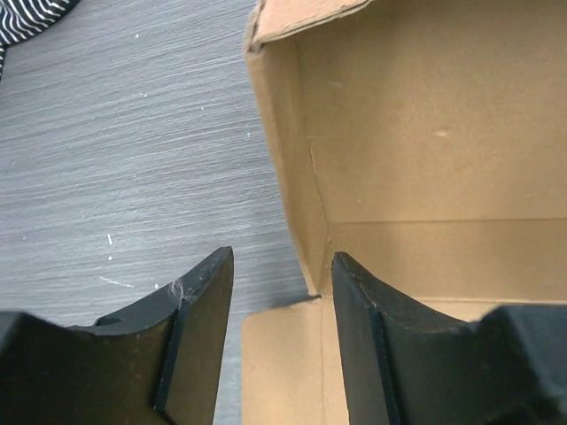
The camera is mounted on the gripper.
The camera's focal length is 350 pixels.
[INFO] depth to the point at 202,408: 3.8 inches
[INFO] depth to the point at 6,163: 14.5 inches
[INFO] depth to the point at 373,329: 3.1 inches
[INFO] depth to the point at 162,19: 14.0 inches
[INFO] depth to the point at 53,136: 14.2 inches
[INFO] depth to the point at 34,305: 12.9 inches
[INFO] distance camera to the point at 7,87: 15.3 inches
